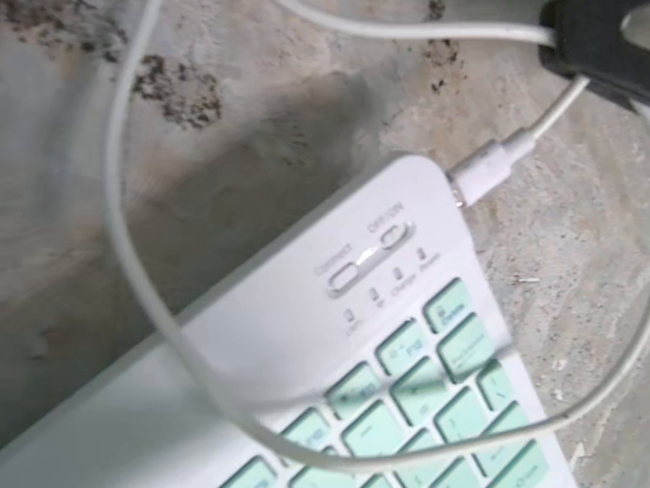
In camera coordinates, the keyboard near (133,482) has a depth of 5 inches.
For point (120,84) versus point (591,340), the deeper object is point (591,340).
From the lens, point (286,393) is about 6 inches away.
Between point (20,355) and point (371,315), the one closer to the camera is point (20,355).
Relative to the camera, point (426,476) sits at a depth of 6 inches.
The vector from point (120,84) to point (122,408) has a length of 3 inches.
